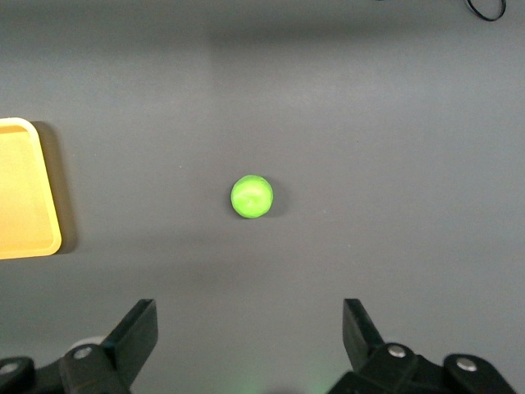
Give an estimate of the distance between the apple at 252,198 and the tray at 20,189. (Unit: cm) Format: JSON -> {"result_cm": 46.4}
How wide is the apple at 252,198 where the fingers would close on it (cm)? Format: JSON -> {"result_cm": 7.8}
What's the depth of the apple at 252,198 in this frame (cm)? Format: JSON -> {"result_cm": 55.2}
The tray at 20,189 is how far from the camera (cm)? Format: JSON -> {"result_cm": 62.0}
